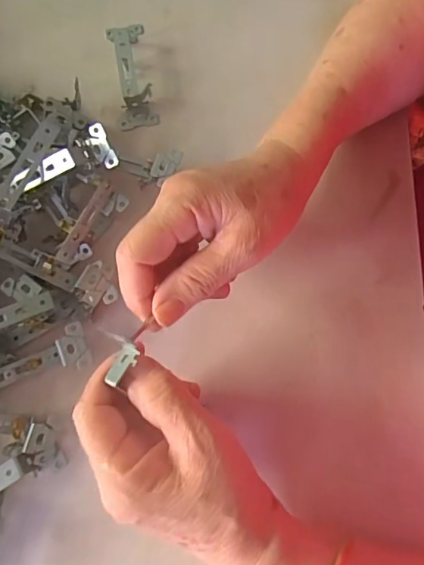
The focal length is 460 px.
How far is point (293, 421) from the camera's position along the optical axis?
349 millimetres

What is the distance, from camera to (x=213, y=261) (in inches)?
10.43

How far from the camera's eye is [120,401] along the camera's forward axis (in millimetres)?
280

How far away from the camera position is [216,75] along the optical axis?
1.266 ft

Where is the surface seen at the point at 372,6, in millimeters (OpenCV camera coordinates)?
(121, -210, 307)

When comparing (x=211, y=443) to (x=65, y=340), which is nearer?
(x=211, y=443)

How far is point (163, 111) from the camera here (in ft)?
1.271

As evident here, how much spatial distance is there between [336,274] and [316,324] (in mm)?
41

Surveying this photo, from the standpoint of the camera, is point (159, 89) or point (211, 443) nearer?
point (211, 443)

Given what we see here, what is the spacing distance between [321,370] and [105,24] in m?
0.361

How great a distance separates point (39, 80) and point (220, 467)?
35.3 centimetres

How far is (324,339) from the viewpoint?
354 millimetres

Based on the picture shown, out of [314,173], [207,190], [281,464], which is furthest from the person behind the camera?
[281,464]

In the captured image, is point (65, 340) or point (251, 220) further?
point (65, 340)

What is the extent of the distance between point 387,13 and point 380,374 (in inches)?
10.75

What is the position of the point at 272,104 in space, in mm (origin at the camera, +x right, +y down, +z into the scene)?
(53, -156, 376)

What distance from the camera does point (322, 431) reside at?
13.62 inches

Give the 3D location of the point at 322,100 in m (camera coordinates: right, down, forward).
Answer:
(0.076, -0.126, 0.292)

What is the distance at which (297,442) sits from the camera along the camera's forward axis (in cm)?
34.5

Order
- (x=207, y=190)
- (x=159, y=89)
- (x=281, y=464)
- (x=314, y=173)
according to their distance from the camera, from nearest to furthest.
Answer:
(x=207, y=190), (x=314, y=173), (x=281, y=464), (x=159, y=89)

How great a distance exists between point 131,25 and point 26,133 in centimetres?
14.0

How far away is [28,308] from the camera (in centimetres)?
34.3

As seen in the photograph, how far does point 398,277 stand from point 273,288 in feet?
0.331
